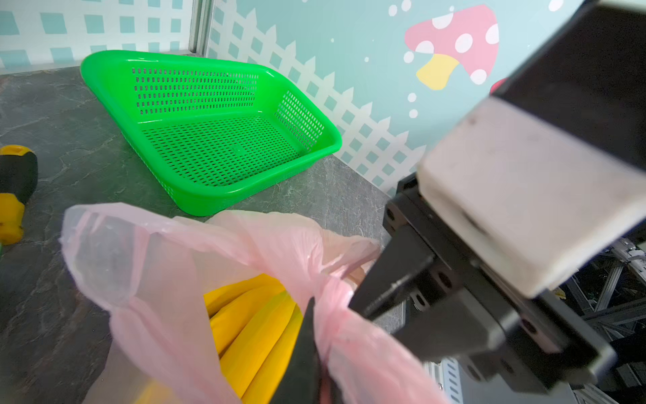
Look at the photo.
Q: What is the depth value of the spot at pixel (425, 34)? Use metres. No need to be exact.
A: I'd estimate 0.49 metres.
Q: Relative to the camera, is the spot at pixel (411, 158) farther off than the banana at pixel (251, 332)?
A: yes
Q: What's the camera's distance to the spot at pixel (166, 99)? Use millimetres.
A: 394 millimetres, roughly.
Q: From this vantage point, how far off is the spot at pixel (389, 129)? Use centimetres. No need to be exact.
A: I'd say 62 centimetres.
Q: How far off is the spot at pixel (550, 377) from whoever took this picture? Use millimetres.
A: The camera is 94 millimetres from the spot at pixel (550, 377).
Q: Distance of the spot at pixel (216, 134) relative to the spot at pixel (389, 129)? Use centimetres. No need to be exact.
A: Approximately 43 centimetres.
